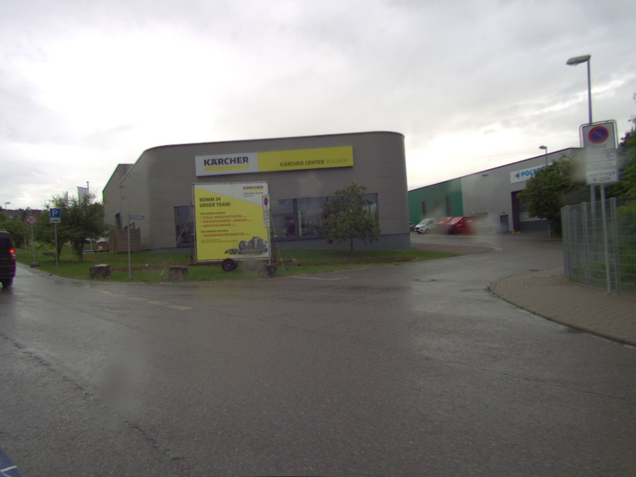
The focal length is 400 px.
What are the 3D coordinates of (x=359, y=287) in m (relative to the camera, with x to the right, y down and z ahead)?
(1.28, 1.48, 12.56)

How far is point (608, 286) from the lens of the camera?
1027cm

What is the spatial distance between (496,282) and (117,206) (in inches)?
1749

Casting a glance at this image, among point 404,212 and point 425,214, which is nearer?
point 404,212

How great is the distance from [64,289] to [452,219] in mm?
47100

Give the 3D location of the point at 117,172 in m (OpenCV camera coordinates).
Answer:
(-23.22, -7.43, 44.30)

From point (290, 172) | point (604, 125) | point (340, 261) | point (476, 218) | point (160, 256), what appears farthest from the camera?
point (476, 218)

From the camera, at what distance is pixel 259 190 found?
18907 millimetres

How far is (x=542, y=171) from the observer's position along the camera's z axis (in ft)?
121

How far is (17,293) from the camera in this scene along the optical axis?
36.4 feet

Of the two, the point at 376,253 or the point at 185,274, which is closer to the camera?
the point at 185,274

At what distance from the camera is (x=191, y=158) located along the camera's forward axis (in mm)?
29797

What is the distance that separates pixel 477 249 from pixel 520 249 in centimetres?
306

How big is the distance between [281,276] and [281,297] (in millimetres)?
6014

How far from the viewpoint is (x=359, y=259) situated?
2572 cm

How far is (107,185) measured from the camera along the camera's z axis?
53732 millimetres

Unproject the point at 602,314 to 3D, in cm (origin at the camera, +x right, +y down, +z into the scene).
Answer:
(504, 131, 742)

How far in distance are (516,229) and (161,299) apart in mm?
47567

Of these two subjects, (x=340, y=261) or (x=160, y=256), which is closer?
(x=340, y=261)

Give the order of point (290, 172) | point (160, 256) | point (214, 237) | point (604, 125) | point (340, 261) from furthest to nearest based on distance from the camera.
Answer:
1. point (290, 172)
2. point (160, 256)
3. point (340, 261)
4. point (214, 237)
5. point (604, 125)

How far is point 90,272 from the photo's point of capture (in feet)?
58.7

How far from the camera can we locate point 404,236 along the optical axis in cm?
3137

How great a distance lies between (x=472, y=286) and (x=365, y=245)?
18.4m
